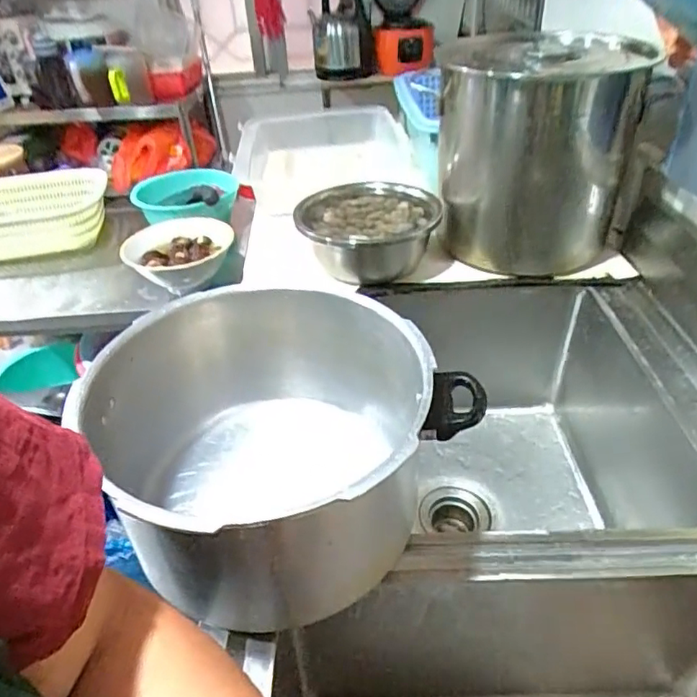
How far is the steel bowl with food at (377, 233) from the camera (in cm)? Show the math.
Opposite edges: (292, 218), (442, 218)
Actual span ≈ 24.7 cm
Span in the image = 442 - 292 = 150 px
Focal length ≈ 560 px
Depth = focal length × actual span / span in the image = 560 × 24.7 / 150 = 92.2 cm
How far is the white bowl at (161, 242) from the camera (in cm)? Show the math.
Opposite edges: (119, 253), (227, 253)
Actual span ≈ 20.0 cm
Span in the image = 227 - 119 = 108 px
Depth = focal length × actual span / span in the image = 560 × 20.0 / 108 = 103.7 cm
